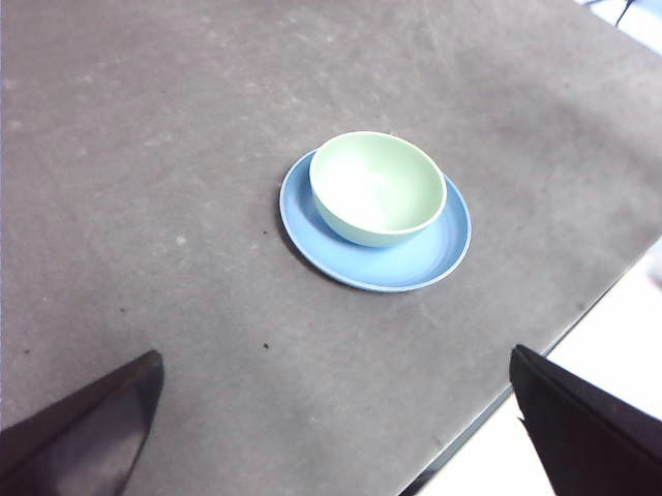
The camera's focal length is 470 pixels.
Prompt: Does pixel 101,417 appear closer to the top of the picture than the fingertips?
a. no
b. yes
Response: a

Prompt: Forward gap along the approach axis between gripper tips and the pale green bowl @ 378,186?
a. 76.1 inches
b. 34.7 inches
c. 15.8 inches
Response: c

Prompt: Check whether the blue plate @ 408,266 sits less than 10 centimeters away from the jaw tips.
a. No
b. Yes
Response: a

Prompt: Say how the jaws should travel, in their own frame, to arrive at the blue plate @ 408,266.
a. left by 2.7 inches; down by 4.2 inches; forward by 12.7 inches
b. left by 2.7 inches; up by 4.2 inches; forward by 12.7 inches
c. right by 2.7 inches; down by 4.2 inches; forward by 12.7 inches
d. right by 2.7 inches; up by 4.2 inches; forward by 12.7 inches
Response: c

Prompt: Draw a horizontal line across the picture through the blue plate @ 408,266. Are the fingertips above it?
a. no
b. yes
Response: a

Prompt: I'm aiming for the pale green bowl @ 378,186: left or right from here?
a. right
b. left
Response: a

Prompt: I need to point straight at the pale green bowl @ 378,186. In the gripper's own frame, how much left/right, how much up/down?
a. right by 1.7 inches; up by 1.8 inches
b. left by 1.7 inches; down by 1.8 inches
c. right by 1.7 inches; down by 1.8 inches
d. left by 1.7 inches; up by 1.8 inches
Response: c

